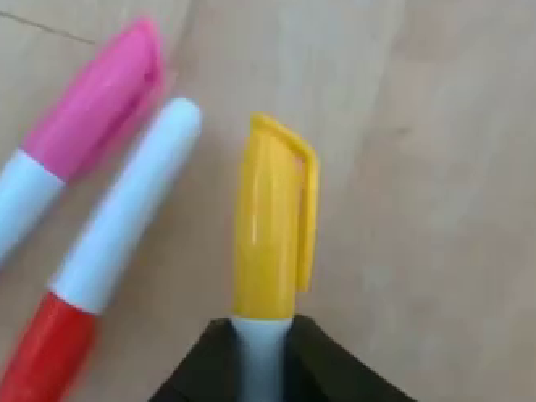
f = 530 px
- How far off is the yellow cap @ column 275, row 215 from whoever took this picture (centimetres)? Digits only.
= 9.1
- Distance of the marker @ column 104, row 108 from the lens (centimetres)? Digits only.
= 11.5
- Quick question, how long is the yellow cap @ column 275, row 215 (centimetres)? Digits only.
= 3.4
